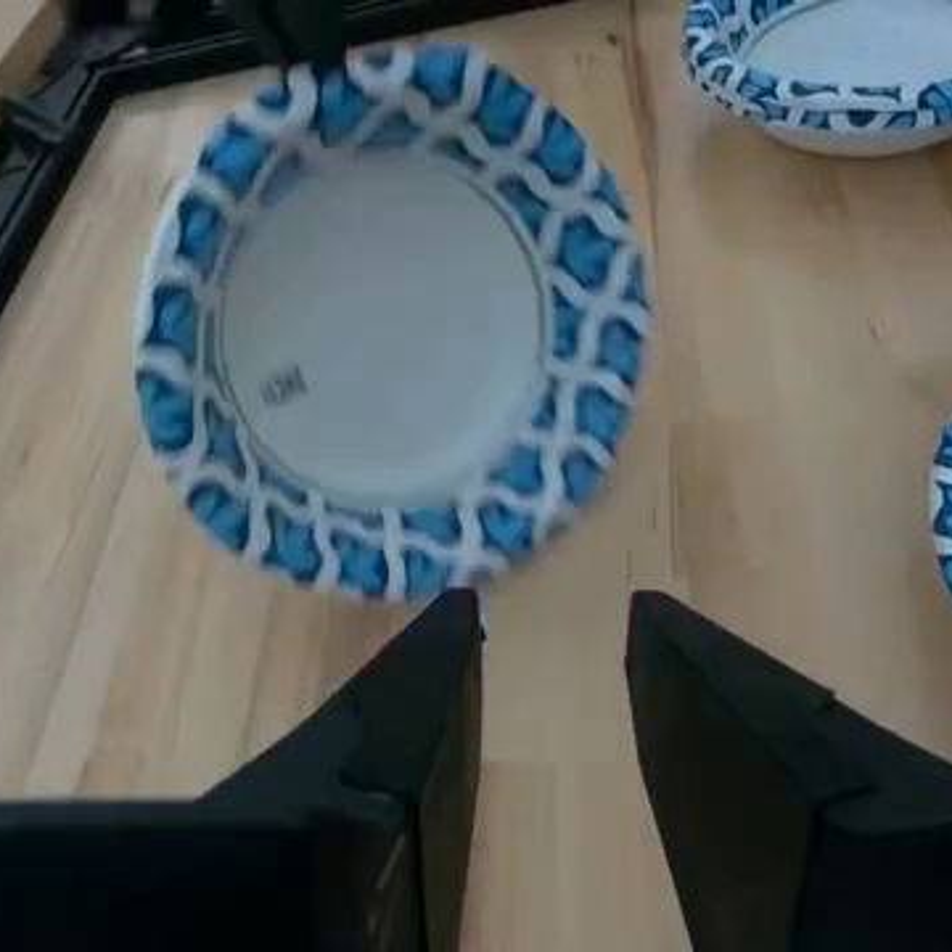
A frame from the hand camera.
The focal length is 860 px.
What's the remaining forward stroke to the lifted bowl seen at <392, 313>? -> About 189mm along the axis.
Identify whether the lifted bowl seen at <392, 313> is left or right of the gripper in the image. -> Left, that's it.
